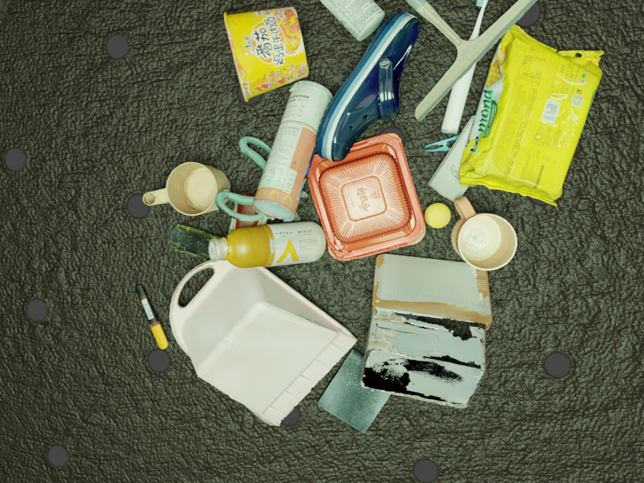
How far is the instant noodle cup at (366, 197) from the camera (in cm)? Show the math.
Opposite edges: (354, 143), (386, 251)
Actual size ≈ 18.0 cm
Apparent size = √((386 - 354)² + (251 - 143)²) = 113 px
Focal length ≈ 620 px
Distance from the camera = focal length · actual size / apparent size = 620 · 18.0 / 113 = 98.8 cm
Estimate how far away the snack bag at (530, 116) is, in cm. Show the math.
Opposite edges: (519, 26), (469, 186)
Actual size ≈ 25.0 cm
Apparent size = √((519 - 469)² + (186 - 26)²) = 168 px
Distance from the camera = focal length · actual size / apparent size = 620 · 25.0 / 168 = 92.3 cm
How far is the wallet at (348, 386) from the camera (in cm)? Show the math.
Opposite edges: (362, 354), (326, 411)
Actual size ≈ 11.4 cm
Apparent size = √((362 - 326)² + (411 - 354)²) = 67 px
Distance from the camera = focal length · actual size / apparent size = 620 · 11.4 / 67 = 105.5 cm
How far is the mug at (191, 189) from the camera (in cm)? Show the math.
Opposite edges: (146, 192), (217, 210)
Actual size ≈ 12.2 cm
Apparent size = √((217 - 146)² + (210 - 192)²) = 73 px
Distance from the camera = focal length · actual size / apparent size = 620 · 12.2 / 73 = 103.6 cm
